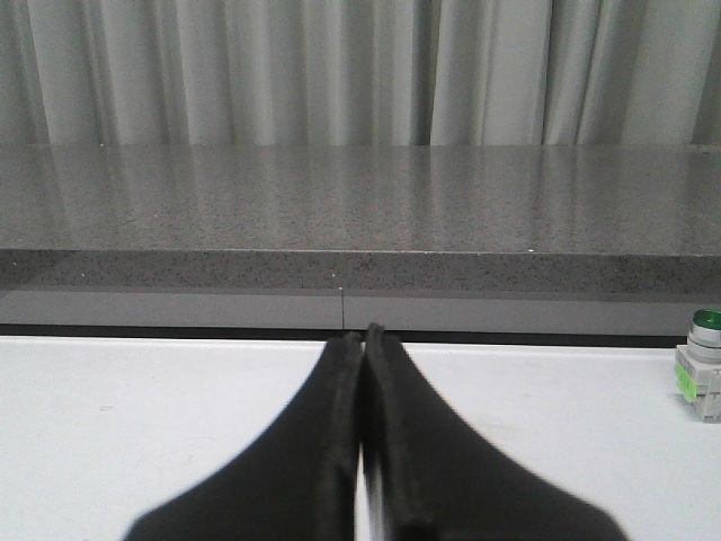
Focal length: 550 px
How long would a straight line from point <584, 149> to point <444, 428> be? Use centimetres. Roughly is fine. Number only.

101

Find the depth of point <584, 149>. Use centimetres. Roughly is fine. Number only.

99

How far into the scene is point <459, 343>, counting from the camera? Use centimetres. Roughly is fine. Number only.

55

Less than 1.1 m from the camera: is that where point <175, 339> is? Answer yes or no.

Yes

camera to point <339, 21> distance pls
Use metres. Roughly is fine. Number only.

1.03

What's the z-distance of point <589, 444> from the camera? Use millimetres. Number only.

404

